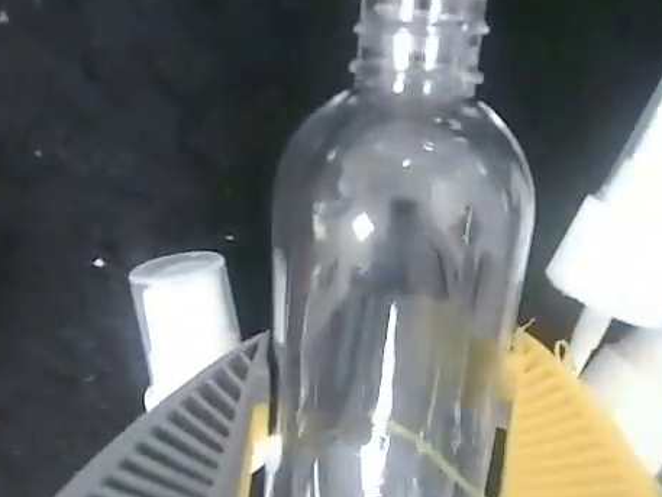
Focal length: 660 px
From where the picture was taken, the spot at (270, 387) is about 14.2 centimeters away.
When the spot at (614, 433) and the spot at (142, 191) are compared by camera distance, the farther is the spot at (142, 191).
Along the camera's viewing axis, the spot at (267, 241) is 14.4 centimeters out.
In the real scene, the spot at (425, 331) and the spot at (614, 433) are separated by 3.9 centimeters, point to point.
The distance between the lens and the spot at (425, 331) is 13.0 centimeters.
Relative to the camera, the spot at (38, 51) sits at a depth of 13.1 centimeters.
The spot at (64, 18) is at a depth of 12.8 centimeters.
